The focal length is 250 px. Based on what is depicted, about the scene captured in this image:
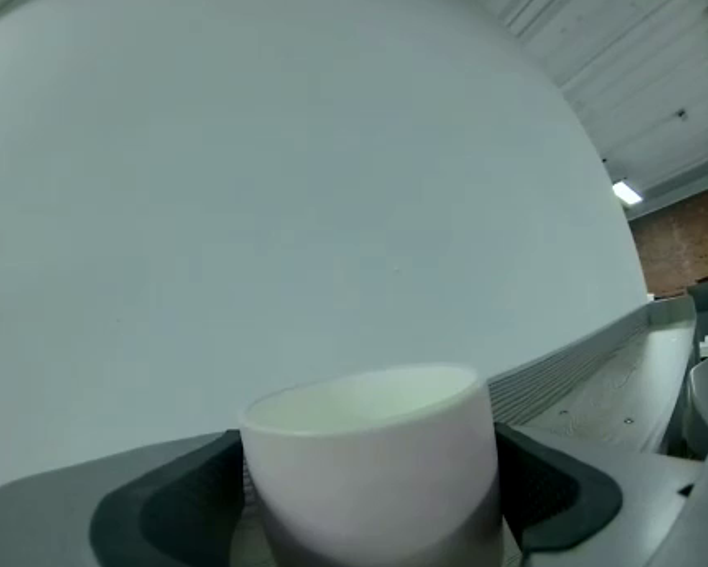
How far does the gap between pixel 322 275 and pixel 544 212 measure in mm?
350

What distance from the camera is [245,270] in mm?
183

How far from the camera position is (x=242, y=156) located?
0.202 metres

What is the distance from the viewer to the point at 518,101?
15.80 inches

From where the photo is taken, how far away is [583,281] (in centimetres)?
31.3

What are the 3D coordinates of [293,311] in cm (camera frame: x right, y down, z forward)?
(-4.7, 2.1, 18.6)

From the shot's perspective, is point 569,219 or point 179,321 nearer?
point 179,321

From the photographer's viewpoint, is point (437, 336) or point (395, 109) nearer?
point (437, 336)

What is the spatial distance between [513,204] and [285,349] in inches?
12.94

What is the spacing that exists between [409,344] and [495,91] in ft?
1.679

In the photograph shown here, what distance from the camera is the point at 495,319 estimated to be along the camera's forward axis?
0.239 metres

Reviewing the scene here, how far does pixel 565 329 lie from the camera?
0.279 metres

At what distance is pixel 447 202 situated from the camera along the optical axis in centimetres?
25.5

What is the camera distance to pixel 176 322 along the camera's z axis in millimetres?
164

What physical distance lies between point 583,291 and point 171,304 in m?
0.525

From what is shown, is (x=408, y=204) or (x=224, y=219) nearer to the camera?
(x=224, y=219)

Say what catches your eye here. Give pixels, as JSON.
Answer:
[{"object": "cup", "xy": [375, 505]}]

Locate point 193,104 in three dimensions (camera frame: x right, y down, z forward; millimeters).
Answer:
(-161, -183, 201)
